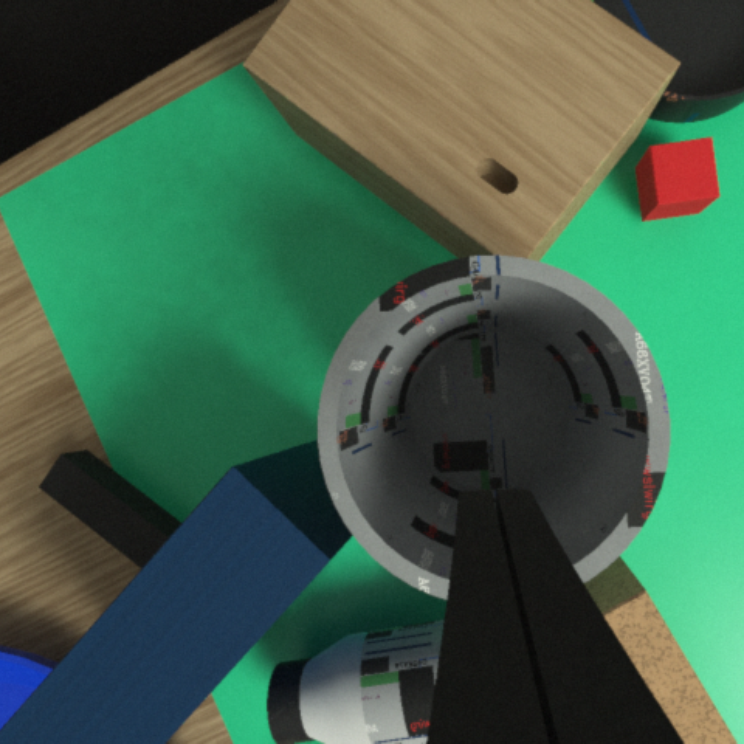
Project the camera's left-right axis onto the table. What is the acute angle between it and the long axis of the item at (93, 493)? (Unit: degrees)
~35 degrees

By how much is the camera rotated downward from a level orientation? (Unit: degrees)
~78 degrees

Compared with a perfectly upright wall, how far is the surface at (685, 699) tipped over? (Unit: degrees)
~90 degrees

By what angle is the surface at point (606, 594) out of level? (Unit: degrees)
~90 degrees

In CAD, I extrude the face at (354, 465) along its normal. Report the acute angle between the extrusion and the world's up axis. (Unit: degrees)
~90 degrees

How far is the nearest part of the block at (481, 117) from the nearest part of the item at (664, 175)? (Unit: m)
~0.008 m

